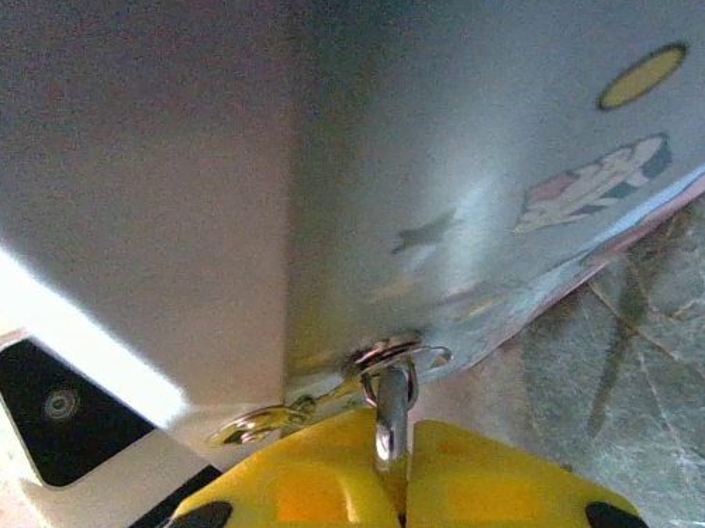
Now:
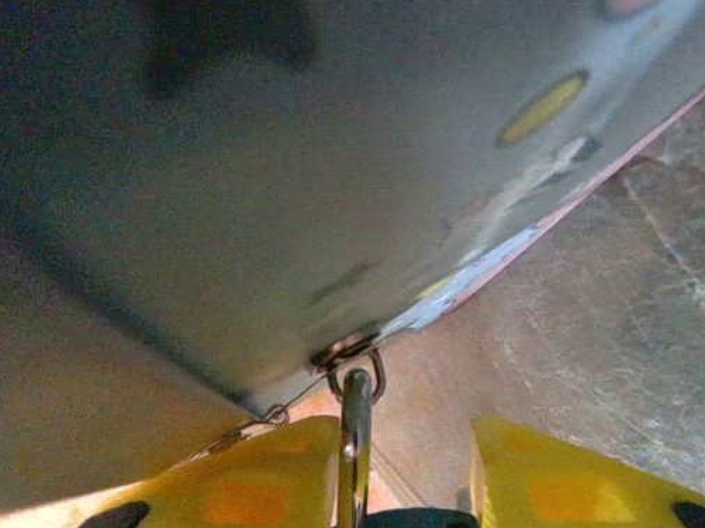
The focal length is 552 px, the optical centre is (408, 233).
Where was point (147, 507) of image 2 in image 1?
on the gripper
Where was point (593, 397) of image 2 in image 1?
hidden
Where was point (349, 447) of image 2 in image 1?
on the gripper
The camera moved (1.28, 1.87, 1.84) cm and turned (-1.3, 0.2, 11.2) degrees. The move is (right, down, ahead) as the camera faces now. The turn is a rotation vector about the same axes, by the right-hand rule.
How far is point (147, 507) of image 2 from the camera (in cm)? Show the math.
Match in image 1: it moves with the camera, so can't triangulate
Estimated depth ≈ 6.3 cm
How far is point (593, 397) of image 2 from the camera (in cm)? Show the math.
Match in image 1: hidden, so can't triangulate
Estimated depth ≈ 11.7 cm
